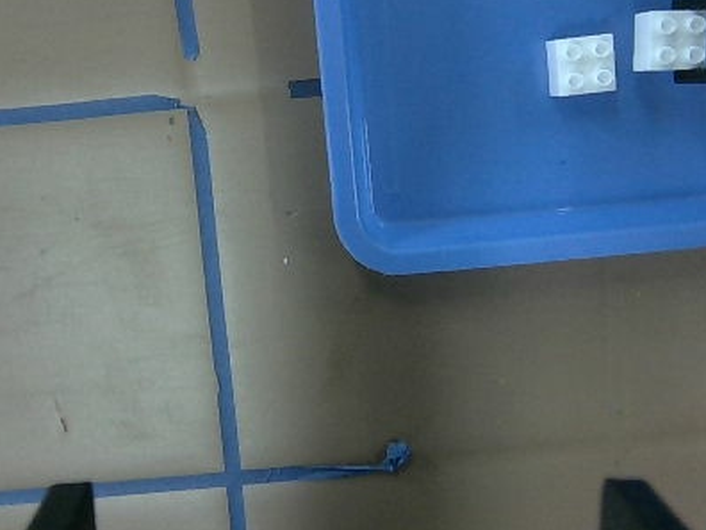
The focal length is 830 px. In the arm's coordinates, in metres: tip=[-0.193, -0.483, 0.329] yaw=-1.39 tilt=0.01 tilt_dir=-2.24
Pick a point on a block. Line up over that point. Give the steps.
Block: pixel (582, 63)
Spot straight below the gripper: (310, 221)
Error right in the image ~ 0.153 m
Error up in the image ~ 0.089 m
Image right, in the arm's axes = (cos(yaw), sin(yaw)) = (cos(-1.39), sin(-1.39)) = (0.180, -0.984)
Image up, in the arm's axes = (-sin(yaw), cos(yaw)) = (0.984, 0.180)
Move = error right * image right + error up * image up = 0.153 * (0.180, -0.984) + 0.089 * (0.984, 0.180) = (0.115, -0.135) m
Goal = tip + move = (-0.193, -0.483) + (0.115, -0.135) = (-0.078, -0.618) m
Distance to move = sqrt(0.115**2 + (-0.135)**2) = 0.177 m
Lined up before the move (within 0.02 m)? 0.177 >= 0.02, so no
